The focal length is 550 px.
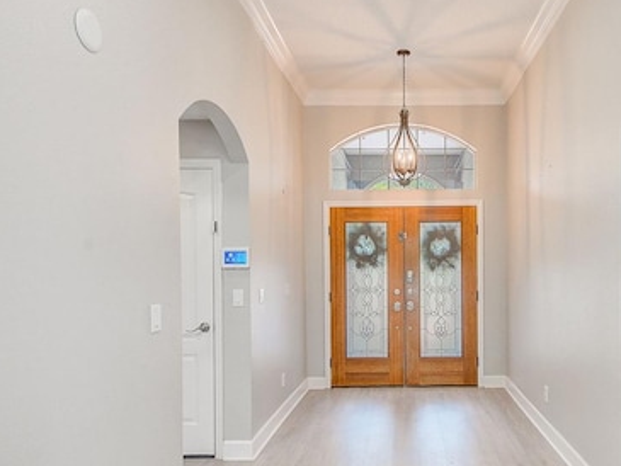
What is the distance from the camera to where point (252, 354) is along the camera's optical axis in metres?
4.04

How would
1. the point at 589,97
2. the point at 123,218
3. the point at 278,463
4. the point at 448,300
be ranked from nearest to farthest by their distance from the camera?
the point at 123,218, the point at 589,97, the point at 278,463, the point at 448,300

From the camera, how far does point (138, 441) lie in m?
2.34

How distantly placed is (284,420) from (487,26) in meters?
3.72

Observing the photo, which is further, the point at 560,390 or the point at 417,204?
the point at 417,204

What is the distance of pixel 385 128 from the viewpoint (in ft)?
20.3

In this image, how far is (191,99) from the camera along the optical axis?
3.02 meters

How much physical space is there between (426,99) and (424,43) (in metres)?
1.41

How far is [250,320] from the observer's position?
13.3 ft

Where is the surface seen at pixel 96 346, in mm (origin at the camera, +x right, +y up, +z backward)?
(-749, -411, -2078)

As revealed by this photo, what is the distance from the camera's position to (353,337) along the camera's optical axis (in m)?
6.16

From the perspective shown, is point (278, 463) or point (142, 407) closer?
point (142, 407)

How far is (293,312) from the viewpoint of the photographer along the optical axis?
554 cm

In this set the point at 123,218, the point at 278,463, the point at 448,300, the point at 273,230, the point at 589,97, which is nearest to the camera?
the point at 123,218

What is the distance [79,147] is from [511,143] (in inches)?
181

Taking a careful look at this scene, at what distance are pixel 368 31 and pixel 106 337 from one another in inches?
131

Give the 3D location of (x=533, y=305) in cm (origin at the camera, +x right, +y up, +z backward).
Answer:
(194, -62, -447)

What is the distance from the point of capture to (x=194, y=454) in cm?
405

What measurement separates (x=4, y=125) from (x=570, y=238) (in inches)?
123

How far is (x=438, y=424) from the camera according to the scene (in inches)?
177

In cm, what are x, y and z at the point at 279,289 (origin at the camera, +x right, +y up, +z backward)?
(-25, -52, -498)

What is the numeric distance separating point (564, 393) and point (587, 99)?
6.53ft

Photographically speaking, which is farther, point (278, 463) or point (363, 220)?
point (363, 220)
